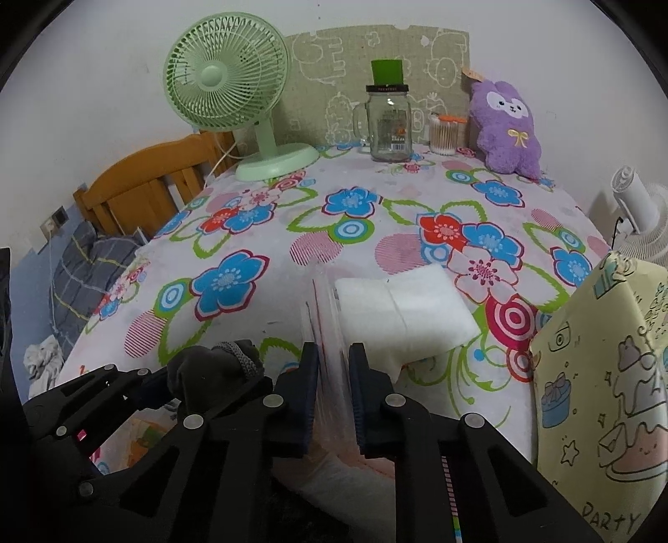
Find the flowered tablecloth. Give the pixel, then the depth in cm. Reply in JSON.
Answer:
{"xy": [259, 234], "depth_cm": 28.9}

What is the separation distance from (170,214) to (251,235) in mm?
637

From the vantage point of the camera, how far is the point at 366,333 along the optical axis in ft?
0.473

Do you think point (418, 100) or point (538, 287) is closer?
point (538, 287)

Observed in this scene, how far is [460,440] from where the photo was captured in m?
0.060

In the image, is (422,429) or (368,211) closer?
(422,429)

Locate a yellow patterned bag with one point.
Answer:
(601, 376)

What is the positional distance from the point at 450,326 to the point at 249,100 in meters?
0.387

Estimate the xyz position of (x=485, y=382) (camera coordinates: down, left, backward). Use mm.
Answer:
(61, -98, -135)

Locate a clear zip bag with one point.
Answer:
[324,309]

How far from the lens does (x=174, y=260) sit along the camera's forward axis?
0.927 ft

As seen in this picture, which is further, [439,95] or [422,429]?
[439,95]

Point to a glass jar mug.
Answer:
(388,125)

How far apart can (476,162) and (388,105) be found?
19.8 centimetres

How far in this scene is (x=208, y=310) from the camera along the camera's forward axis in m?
0.214

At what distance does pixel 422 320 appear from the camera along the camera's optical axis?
14.7cm

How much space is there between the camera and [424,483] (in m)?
0.044

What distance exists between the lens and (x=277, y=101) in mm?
316

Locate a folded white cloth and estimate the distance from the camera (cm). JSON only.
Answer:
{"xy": [401, 313], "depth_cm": 15.2}

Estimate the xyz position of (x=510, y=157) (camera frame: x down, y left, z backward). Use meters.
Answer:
(-0.220, -0.304, -0.318)

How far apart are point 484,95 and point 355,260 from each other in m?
0.431

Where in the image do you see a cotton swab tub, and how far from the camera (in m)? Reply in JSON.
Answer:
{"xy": [446, 136], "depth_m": 0.388}

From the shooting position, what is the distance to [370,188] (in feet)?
1.094
